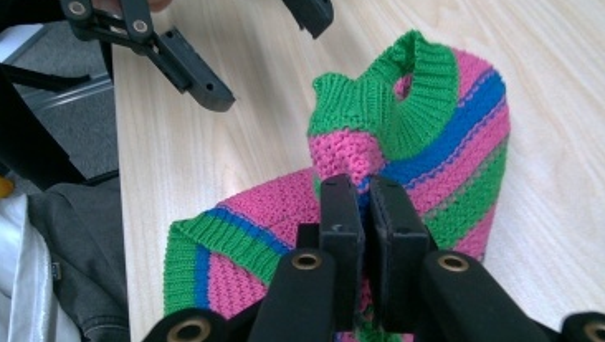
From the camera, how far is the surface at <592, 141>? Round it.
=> around 19 centimeters
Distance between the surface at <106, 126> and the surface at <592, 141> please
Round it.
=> around 123 centimeters
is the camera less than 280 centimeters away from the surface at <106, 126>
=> yes
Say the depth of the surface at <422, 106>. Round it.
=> around 16 centimeters
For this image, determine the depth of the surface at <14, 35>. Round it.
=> around 138 centimeters
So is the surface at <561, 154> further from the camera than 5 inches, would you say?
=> yes
